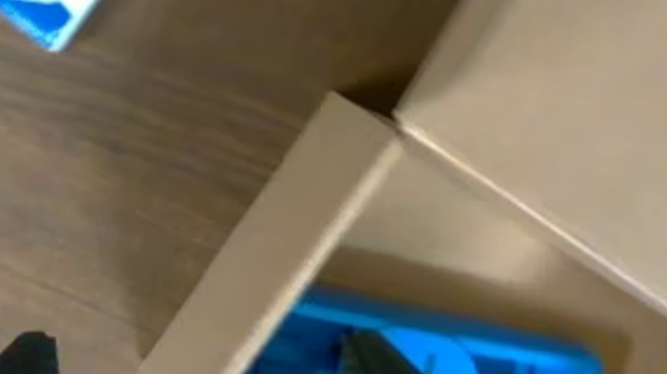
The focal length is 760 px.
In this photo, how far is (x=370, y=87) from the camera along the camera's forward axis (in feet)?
0.97

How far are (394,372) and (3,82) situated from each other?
23.8 centimetres

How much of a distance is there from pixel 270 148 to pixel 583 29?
0.415 ft

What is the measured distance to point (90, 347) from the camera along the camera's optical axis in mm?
303

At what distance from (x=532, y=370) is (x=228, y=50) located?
16.5cm

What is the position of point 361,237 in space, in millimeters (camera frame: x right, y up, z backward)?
(10, -19, -309)

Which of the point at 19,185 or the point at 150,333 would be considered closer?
the point at 19,185

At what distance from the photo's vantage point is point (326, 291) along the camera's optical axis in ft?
1.00

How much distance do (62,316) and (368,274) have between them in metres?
0.12

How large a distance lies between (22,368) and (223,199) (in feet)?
0.72

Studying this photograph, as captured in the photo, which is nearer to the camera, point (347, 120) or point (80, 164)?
point (347, 120)

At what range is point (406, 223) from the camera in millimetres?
310

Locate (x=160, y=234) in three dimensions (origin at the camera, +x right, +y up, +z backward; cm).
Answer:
(-6.9, -1.9, -29.7)

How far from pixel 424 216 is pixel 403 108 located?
0.371 ft

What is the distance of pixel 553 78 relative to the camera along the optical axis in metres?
0.21

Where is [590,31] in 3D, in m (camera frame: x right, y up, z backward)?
(0.068, 0.042, -0.213)

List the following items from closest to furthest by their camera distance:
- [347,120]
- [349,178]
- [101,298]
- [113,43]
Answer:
[349,178]
[347,120]
[113,43]
[101,298]

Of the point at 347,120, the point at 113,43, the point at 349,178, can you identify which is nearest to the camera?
the point at 349,178

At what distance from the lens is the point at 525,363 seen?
0.30 m

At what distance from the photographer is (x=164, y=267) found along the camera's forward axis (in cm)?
30.0

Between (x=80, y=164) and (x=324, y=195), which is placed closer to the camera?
(x=324, y=195)

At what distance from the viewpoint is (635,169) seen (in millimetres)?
217

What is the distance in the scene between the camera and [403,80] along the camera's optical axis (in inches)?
11.69
